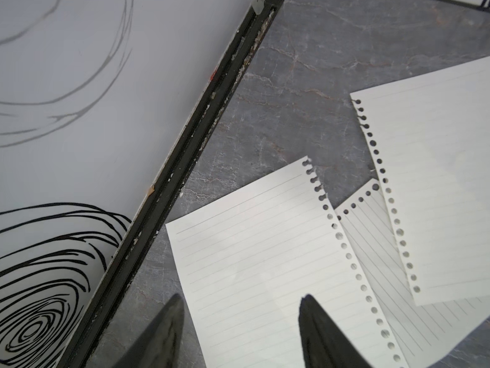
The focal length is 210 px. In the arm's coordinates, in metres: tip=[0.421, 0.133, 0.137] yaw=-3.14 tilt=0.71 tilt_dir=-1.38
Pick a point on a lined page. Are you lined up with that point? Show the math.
Lined page: at (262, 249)
Where the gripper would land if lowered straight down: (263, 262)
Error right in the picture ~ -0.001 m
Error up in the picture ~ 0.012 m
Picture right, in the arm's axes = (cos(yaw), sin(yaw)) = (cos(-3.14), sin(-3.14)) = (-1.000, -0.002)
Picture up, in the arm's axes = (-sin(yaw), cos(yaw)) = (0.002, -1.000)
Move = error right * picture right + error up * picture up = -0.001 * (-1.000, -0.002) + 0.012 * (0.002, -1.000) = (0.001, -0.012) m
Target = tip + move = (0.421, 0.133) + (0.001, -0.012) = (0.422, 0.121) m
Distance to move = sqrt(0.001**2 + (-0.012)**2) = 0.012 m
Lined up (within 0.02 m)? 0.012 < 0.02, so yes
